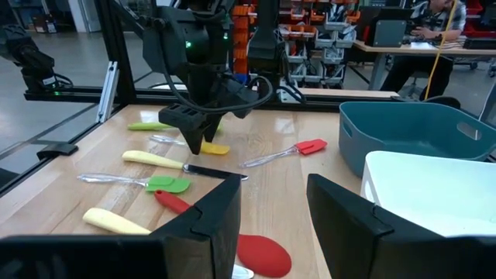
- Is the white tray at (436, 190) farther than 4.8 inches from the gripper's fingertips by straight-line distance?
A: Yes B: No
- A
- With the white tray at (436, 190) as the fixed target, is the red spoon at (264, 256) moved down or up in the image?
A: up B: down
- A
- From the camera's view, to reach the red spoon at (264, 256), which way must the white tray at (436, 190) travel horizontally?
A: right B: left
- B
